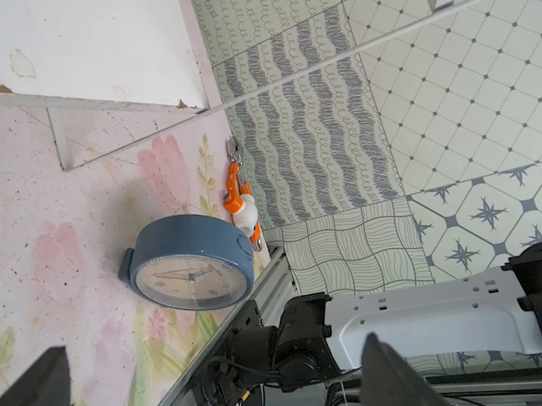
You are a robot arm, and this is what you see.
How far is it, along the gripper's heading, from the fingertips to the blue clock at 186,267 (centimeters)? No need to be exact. The blue clock at 186,267: 21 centimeters.
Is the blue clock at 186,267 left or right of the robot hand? From what I can see, left.
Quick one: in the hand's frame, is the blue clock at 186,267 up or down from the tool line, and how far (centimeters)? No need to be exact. Shift 16 centimeters down.
